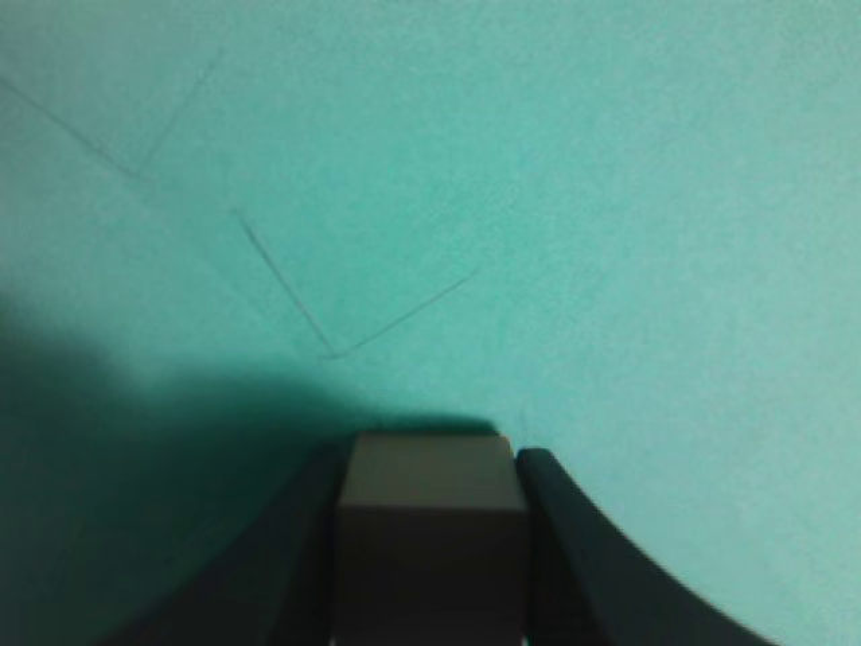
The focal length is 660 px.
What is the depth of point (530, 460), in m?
0.110
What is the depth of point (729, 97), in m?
0.117
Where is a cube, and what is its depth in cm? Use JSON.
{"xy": [427, 539], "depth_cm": 9.8}
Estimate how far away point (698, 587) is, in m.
0.136
